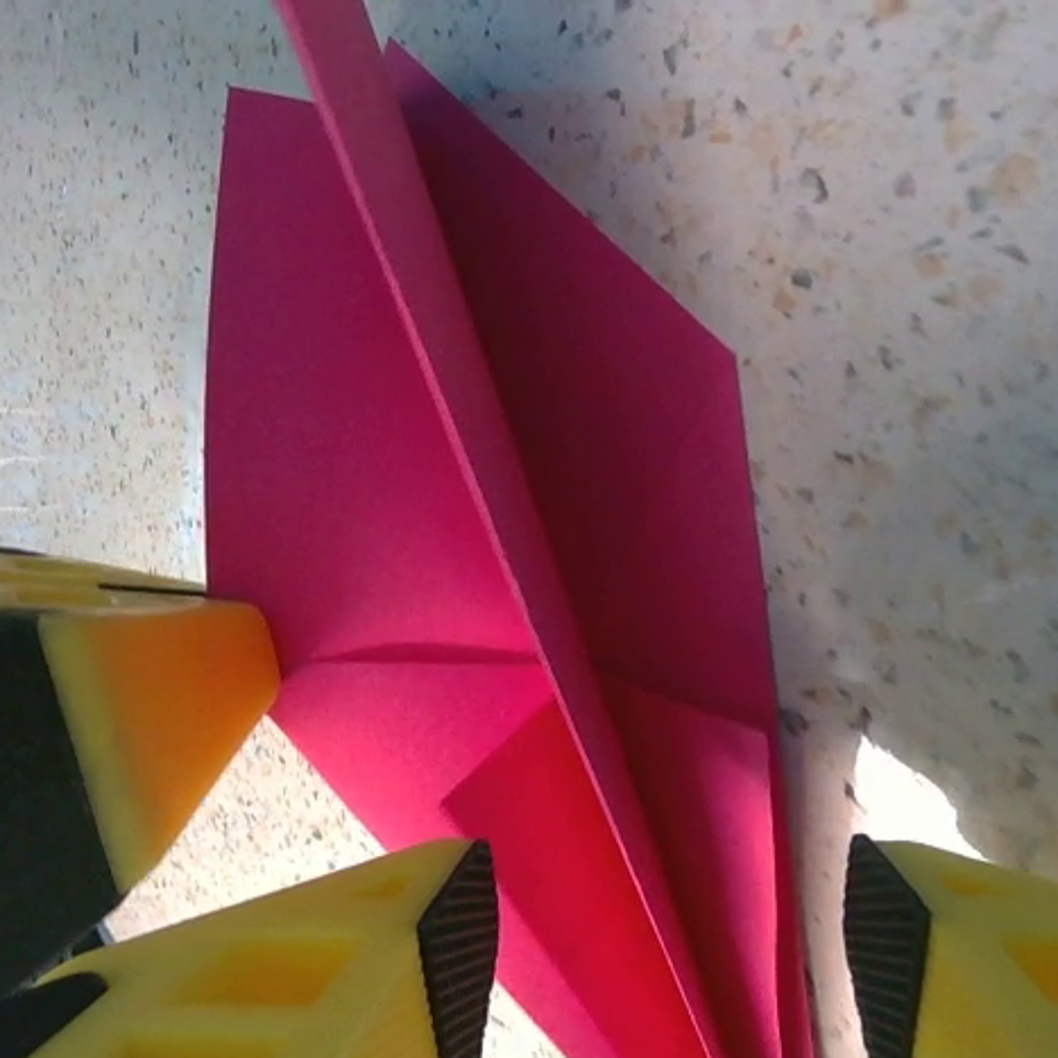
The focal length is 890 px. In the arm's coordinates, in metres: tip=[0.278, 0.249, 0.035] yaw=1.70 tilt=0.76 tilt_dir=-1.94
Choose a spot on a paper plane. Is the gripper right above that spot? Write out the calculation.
Paper plane: pixel (386, 522)
Going straight down, the gripper lands at: (810, 800)
Offset right in the image ≈ -0.063 m
Offset up in the image ≈ 0.034 m
Image right, in the arm's axes = (cos(yaw), sin(yaw)) = (cos(1.70), sin(1.70)) = (-0.129, 0.992)
Image up, in the arm's axes = (-sin(yaw), cos(yaw)) = (-0.992, -0.129)
Move = offset right × image right + offset up × image up = -0.063 × (-0.129, 0.992) + 0.034 × (-0.992, -0.129) = (-0.026, -0.067) m
Goal = tip + move = (0.278, 0.249) + (-0.026, -0.067) = (0.252, 0.182) m
Distance to move = √((-0.026)² + (-0.067)²) = 0.072 m
Lined up (within 0.02 m)? 0.072 ≥ 0.02, so no
